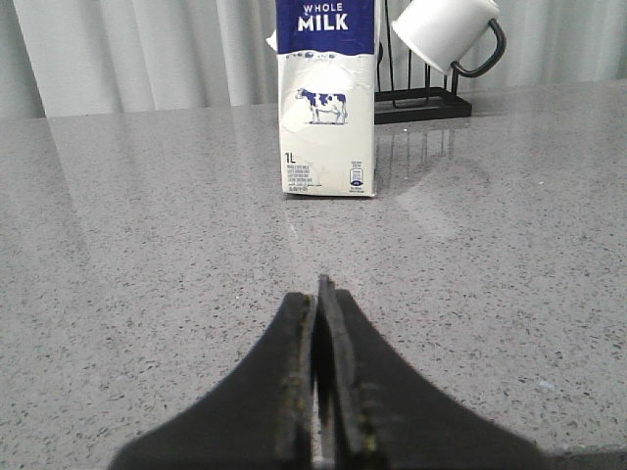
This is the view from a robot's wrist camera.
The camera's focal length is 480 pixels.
Question: From where this photo was taken, how far away is the surface at (223, 342)?
Answer: 23.7 centimeters

Question: Quick one: depth of the surface at (195, 108)?
Answer: 75.5 centimeters

Question: I need to know: is the surface at (490, 437) over 3 centimeters from the camera? (yes/no)
Answer: yes

Question: Could you estimate how far the surface at (28, 114) is from the camera?
Answer: 76.5 centimeters

Question: What distance separates the surface at (389, 202) from the camera?
Answer: 37.8 centimeters

